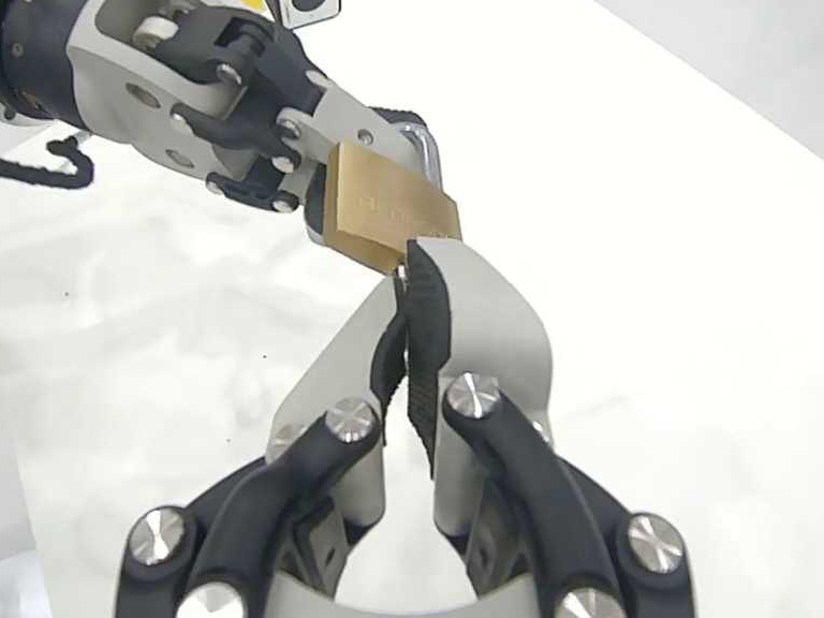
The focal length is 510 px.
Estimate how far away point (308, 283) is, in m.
0.376
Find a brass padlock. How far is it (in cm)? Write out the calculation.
Pixel: (392, 210)
Edges: (365, 265), (407, 168)
Size in the image = √((407 − 365)² + (265 − 168)²) = 106 px
True size ≈ 3.8 cm
Depth = focal length × true size / size in the image = 510 × 3.8 / 106 = 18.3 cm
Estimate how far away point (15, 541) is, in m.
1.077
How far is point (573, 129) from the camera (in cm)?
40.5
